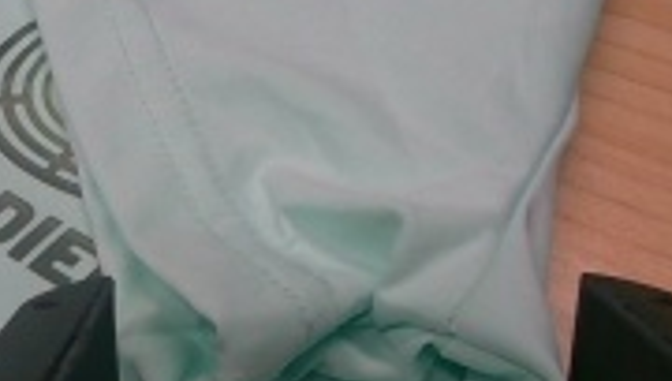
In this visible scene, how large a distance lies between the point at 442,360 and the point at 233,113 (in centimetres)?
4.7

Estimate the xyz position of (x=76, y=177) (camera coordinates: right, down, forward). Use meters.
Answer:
(-0.039, -0.002, 0.118)

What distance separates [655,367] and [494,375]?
0.018 meters

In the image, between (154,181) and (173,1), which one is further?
(173,1)

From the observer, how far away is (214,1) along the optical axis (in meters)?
0.140

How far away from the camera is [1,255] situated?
0.118 metres

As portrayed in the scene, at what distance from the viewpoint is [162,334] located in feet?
0.304

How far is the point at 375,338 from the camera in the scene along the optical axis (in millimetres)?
95

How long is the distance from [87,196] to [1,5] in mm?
61

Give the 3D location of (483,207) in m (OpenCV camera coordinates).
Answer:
(0.018, 0.002, 0.102)

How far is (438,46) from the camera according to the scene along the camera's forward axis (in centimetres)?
13.2

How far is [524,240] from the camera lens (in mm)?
100

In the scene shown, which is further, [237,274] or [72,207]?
[72,207]

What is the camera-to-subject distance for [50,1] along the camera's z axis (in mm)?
144

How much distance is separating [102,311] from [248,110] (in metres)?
0.044

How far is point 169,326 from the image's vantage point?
9.3cm

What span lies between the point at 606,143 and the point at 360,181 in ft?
0.173

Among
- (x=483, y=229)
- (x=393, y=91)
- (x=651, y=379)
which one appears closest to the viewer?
(x=651, y=379)

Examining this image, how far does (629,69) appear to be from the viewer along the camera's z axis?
0.494ft

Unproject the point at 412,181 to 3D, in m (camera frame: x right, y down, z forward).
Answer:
(0.010, -0.001, 0.107)

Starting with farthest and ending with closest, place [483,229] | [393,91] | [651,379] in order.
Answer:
[393,91] → [483,229] → [651,379]

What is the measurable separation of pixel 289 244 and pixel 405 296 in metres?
0.016
